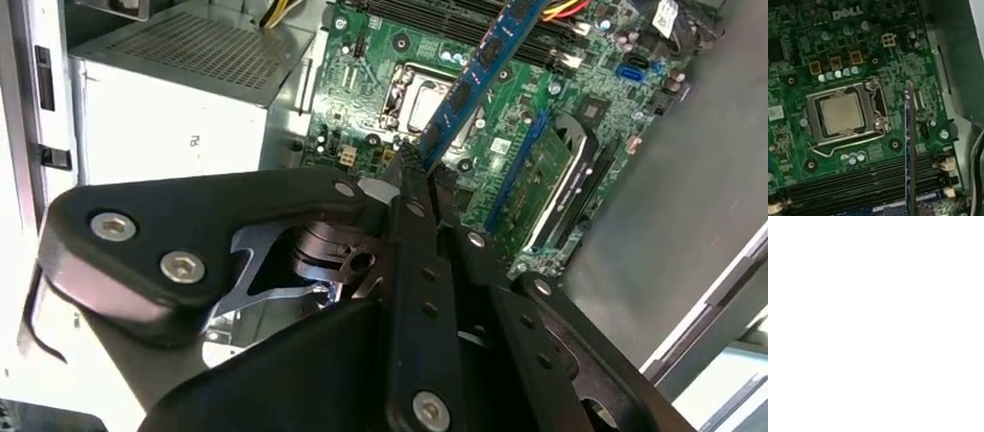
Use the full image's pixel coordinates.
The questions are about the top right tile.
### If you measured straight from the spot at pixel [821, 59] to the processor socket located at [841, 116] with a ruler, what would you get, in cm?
5.2

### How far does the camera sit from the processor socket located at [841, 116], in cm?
35.5

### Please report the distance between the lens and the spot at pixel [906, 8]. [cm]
35.4

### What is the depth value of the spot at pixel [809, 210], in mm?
364

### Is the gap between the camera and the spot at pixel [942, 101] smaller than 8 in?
nope

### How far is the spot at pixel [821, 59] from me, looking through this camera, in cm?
35.7

